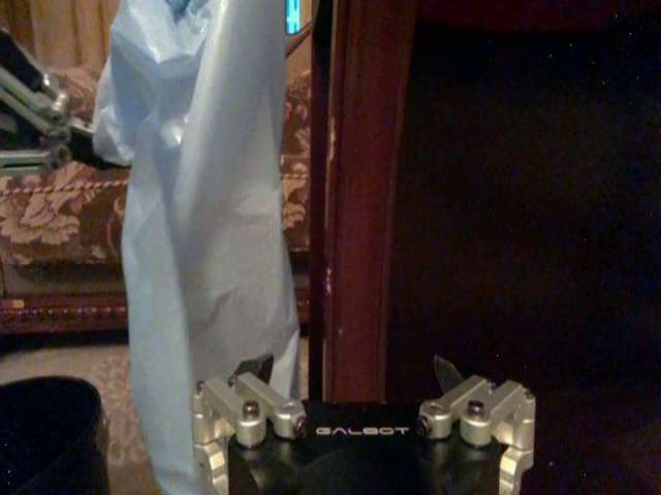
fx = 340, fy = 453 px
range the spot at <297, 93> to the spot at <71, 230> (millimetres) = 998
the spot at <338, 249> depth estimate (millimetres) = 349
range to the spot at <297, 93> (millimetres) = 1554
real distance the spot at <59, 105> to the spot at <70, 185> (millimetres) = 778
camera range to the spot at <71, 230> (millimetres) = 883
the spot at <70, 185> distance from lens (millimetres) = 883
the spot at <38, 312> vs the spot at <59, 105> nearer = spot at <59, 105>
